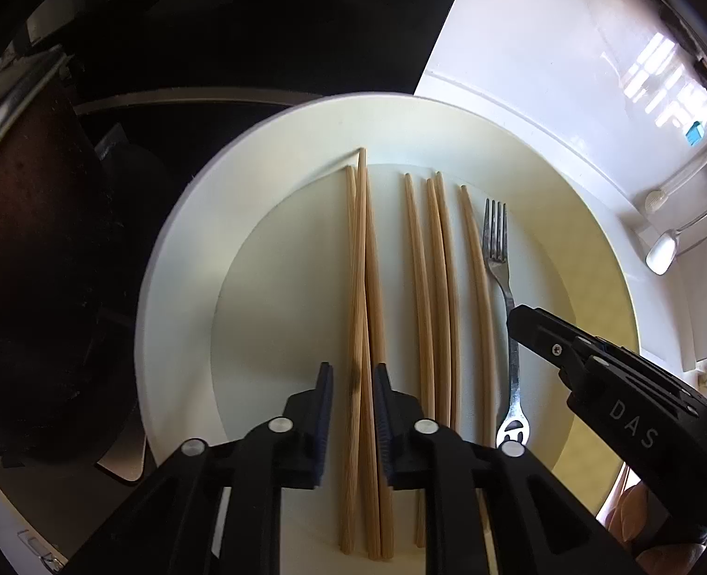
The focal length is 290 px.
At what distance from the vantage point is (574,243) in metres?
0.174

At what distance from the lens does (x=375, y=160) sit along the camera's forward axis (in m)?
0.184

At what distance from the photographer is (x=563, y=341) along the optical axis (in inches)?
3.99

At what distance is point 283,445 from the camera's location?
7.0 centimetres

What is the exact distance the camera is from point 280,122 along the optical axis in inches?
4.72

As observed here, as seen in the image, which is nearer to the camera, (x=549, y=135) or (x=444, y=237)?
(x=444, y=237)

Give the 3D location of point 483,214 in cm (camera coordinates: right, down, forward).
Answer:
(9.6, -5.5, 19.2)

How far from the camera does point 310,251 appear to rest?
0.157 meters

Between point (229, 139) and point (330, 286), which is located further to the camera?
point (229, 139)

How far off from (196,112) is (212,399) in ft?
0.881

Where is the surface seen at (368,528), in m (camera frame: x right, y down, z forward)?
(0.007, 0.121, 0.106)

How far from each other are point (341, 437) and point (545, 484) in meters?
0.098

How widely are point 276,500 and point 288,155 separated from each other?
0.152 meters

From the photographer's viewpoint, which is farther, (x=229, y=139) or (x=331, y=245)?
(x=229, y=139)

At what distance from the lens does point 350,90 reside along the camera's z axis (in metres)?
0.229

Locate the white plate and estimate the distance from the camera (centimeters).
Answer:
[175,285], 9.4 centimeters

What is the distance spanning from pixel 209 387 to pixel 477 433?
145 mm

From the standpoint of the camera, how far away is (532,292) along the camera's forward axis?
0.594ft
